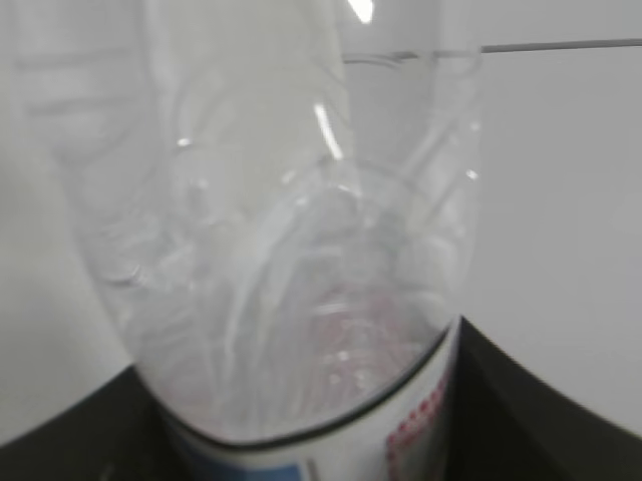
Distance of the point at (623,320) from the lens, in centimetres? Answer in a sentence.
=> In camera coordinates, the point at (623,320) has a depth of 34.3 cm.
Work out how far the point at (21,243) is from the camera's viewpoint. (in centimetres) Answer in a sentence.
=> Measured from the camera, the point at (21,243) is 21.9 cm away.
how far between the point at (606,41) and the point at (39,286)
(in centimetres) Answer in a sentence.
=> The direct distance between the point at (606,41) and the point at (39,286) works out to 40.2 cm.
